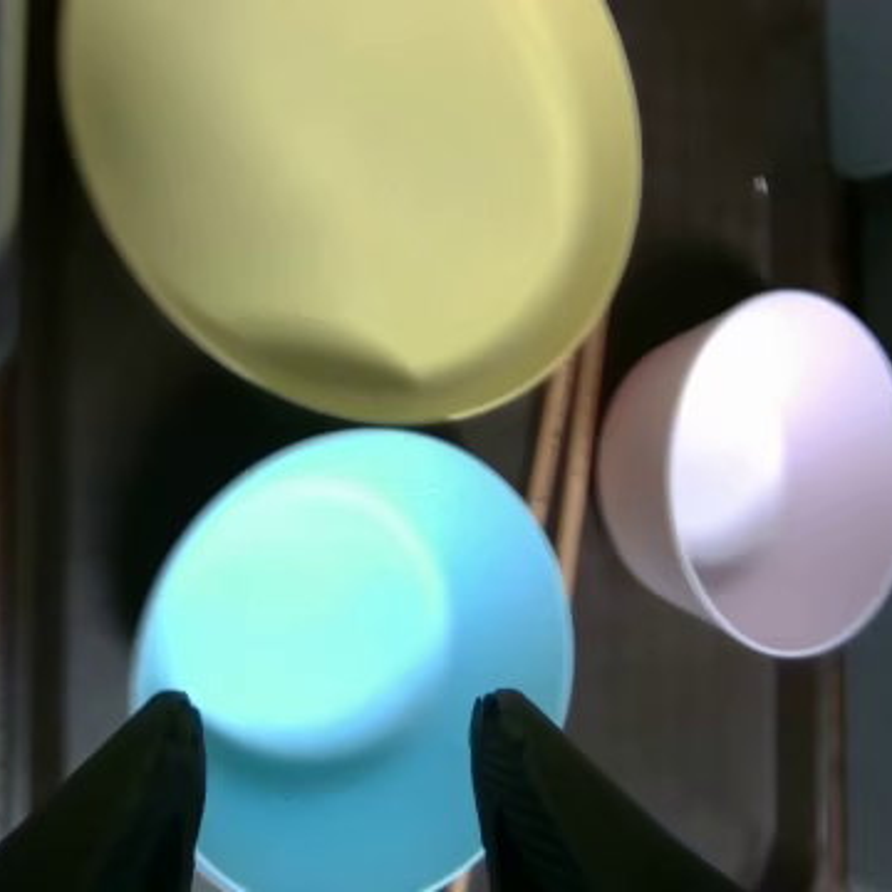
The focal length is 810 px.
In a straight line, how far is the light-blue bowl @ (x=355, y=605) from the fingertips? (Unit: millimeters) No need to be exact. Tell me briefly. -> The gap is 150mm.
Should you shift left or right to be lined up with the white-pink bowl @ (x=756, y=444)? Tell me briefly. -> Right!
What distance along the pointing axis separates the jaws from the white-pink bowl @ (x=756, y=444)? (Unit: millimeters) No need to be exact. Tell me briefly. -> The white-pink bowl @ (x=756, y=444): 208mm.
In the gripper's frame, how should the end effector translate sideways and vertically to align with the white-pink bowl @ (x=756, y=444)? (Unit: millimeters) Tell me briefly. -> Move the gripper 165mm to the right and 63mm down.
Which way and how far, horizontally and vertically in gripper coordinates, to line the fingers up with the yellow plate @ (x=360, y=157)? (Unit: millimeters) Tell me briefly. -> It's 10mm to the right and 43mm up.
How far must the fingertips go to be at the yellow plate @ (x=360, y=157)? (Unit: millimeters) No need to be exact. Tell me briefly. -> Distance is 199mm.
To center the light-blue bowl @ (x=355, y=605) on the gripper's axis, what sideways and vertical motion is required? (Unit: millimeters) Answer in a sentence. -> It's 8mm to the right and 79mm down in the gripper's frame.
